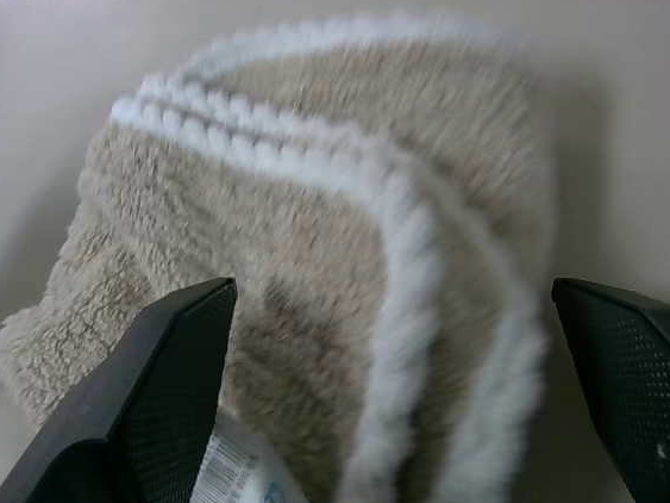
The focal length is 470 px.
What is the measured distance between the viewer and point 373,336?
0.301ft

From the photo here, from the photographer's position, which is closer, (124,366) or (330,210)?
(124,366)

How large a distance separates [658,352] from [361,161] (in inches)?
2.45

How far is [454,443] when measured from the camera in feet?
0.265

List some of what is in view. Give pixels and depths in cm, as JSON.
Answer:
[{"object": "beige towel", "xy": [325, 315], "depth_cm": 9.9}, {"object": "white care tag", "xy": [240, 489], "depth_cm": 9.0}]

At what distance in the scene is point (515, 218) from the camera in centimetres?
9.7

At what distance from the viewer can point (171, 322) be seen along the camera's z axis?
0.237 ft

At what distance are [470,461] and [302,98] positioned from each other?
9.2cm

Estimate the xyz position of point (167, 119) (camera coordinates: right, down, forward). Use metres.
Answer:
(-0.046, -0.036, 0.128)

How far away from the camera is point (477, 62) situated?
0.340 ft

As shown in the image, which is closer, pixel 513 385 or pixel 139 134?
pixel 513 385

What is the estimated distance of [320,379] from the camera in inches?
3.76

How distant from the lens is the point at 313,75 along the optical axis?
12.1cm

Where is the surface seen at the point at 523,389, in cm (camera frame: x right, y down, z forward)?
(3.5, 2.5, 8.6)

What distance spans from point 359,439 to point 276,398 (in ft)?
0.074

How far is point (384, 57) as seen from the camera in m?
0.111

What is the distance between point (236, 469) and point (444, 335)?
4.7cm
